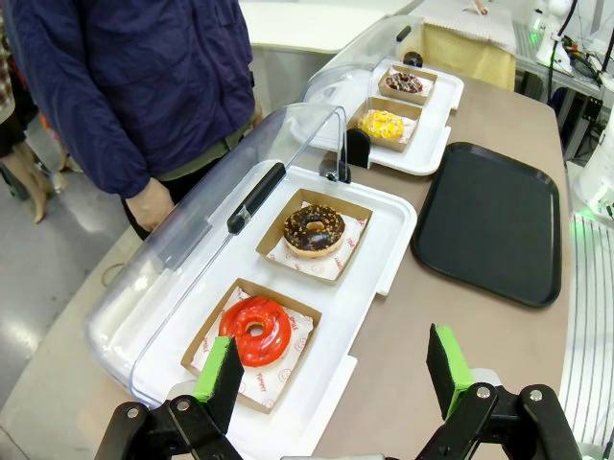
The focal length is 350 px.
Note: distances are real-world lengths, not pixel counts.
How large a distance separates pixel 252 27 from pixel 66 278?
1593mm

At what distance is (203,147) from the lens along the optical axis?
0.658 metres

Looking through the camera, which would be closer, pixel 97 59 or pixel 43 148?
pixel 97 59

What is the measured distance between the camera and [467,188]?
0.604 metres

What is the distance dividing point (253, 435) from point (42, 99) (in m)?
0.555

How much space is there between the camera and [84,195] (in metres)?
1.984

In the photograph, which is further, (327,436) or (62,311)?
(62,311)

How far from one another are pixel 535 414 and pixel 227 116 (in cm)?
69.9

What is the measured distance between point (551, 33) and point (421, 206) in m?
1.617

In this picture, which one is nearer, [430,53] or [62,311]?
[62,311]

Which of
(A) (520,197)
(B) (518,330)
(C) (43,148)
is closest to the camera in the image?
(B) (518,330)

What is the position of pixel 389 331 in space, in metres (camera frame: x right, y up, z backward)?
(0.111, -0.128, -0.444)

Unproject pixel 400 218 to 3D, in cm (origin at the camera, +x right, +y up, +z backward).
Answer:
(15.1, 2.6, -54.6)

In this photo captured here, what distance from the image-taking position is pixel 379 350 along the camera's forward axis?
16.84 inches

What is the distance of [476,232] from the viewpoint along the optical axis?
53.8 centimetres

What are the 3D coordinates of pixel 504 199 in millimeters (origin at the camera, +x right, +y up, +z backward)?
(372, 67, -583)

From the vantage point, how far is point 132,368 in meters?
0.256

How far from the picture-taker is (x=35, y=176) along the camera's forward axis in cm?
183.0

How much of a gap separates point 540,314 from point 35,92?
840 millimetres

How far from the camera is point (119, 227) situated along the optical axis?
5.841ft

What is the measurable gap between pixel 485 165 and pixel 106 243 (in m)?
1.847

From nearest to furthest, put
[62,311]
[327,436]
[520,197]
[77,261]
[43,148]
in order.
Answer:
[327,436], [520,197], [62,311], [77,261], [43,148]

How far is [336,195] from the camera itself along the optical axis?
0.584 metres
